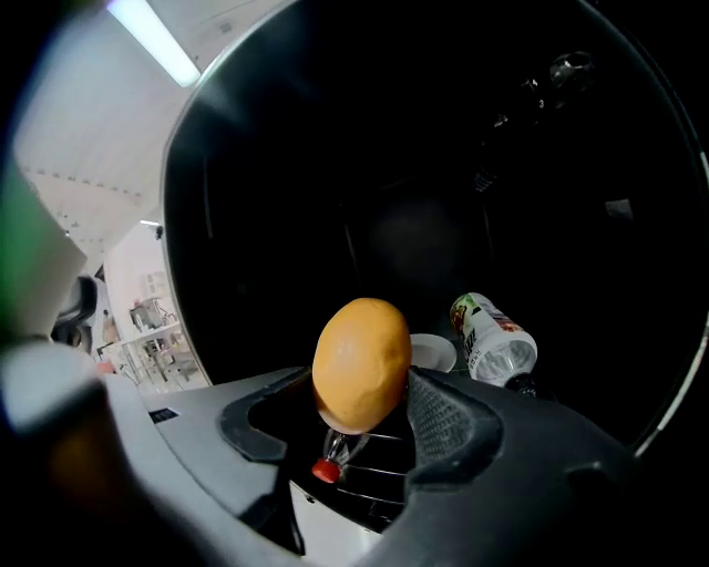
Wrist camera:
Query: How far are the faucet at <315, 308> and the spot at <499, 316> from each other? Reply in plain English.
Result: There isn't a faucet in this view.
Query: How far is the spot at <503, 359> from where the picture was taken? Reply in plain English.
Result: Close to 13.5 centimeters.
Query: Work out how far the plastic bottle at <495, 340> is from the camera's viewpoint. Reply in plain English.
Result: Maybe 14.5 centimeters.
